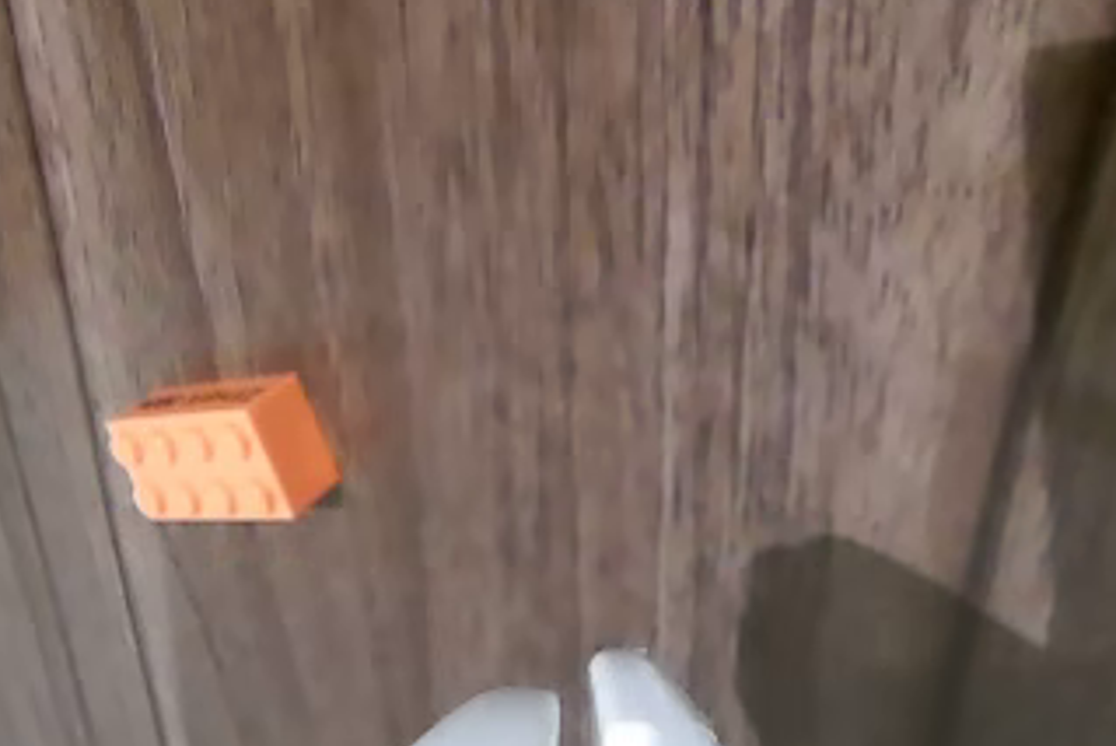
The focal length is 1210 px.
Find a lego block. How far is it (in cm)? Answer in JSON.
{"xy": [232, 446], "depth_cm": 17.3}
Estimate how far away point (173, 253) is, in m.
0.18
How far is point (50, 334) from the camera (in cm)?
21.3
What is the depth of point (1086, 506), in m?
0.11
